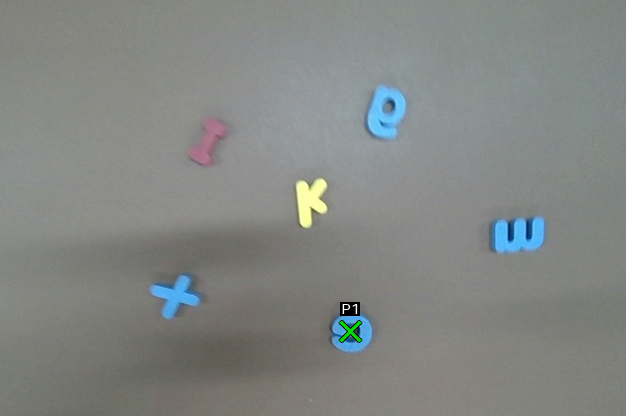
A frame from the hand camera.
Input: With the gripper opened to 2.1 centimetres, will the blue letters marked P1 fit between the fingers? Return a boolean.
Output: false
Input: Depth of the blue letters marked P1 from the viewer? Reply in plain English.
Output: Around 35.0 centimetres.
